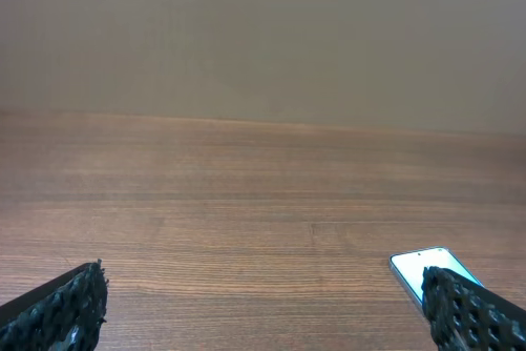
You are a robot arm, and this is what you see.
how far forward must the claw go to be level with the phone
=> Roughly 18.7 centimetres.
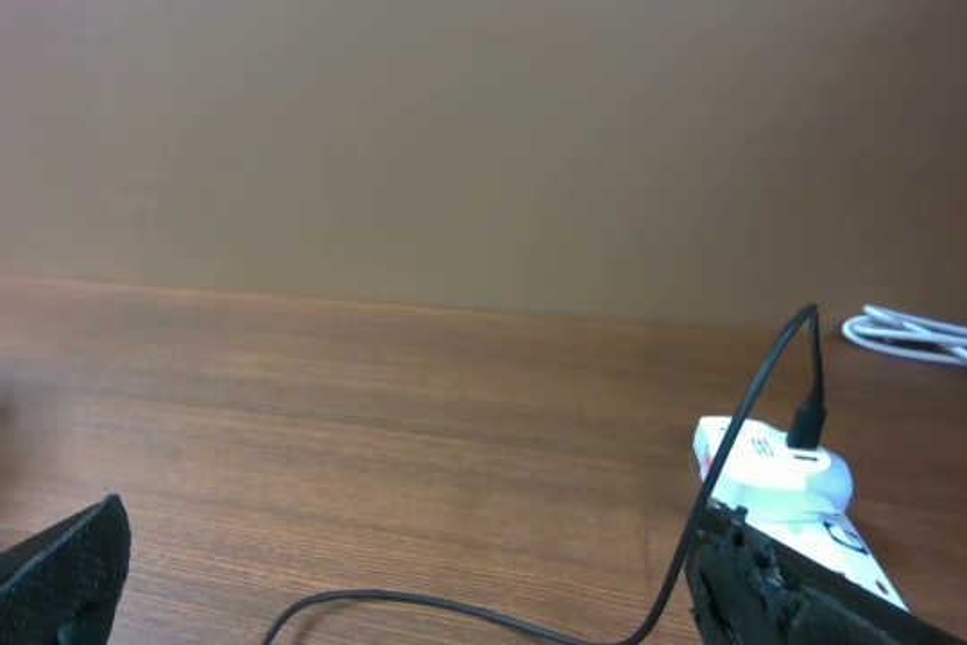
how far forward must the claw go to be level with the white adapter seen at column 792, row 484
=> Roughly 17.1 centimetres.
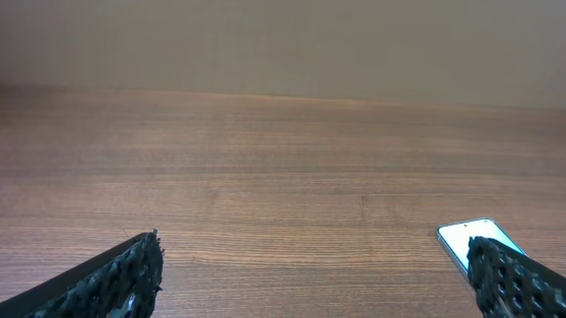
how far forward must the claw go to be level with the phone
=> Roughly 18.6 centimetres.
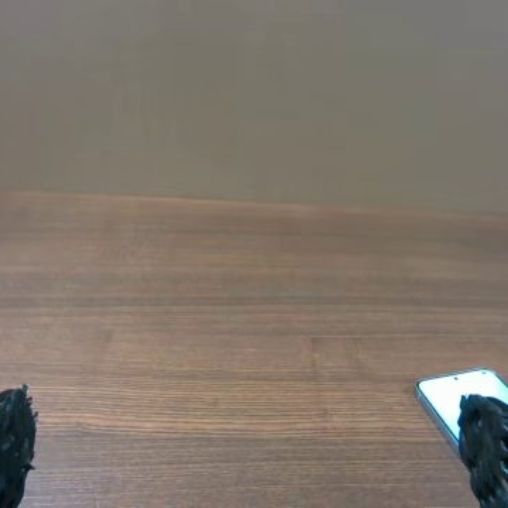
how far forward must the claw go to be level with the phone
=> Roughly 18.7 centimetres.
